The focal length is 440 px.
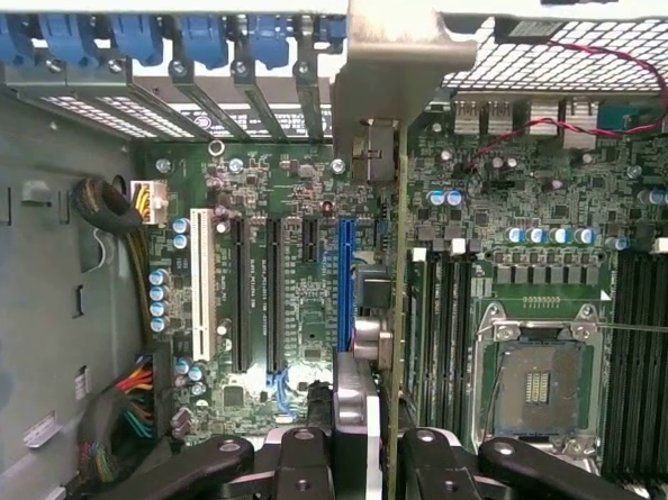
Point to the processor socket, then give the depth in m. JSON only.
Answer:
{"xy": [534, 381], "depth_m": 0.262}

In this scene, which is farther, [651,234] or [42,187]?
[651,234]

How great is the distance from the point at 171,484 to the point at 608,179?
0.27 metres

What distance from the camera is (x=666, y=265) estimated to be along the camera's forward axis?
10.02 inches

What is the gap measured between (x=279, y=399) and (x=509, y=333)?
140 mm

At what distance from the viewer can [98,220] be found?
0.19 metres

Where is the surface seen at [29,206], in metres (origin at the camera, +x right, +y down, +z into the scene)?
(-0.117, -0.017, 0.168)

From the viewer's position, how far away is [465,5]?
104mm

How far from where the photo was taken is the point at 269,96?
166mm

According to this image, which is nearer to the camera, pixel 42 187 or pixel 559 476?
pixel 559 476

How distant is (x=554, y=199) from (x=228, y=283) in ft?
0.64

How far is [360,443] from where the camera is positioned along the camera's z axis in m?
0.11

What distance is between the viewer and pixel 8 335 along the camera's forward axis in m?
0.16

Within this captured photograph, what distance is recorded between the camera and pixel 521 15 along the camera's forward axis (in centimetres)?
10.4

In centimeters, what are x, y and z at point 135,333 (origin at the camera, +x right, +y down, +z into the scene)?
(-11.5, 4.8, 25.4)

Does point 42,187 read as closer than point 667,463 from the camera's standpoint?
Yes

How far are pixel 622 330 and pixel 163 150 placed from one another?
28.6 centimetres

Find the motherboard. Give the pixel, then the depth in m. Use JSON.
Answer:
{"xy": [277, 270], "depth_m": 0.251}

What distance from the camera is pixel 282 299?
0.843 feet

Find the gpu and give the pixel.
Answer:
(390, 156)
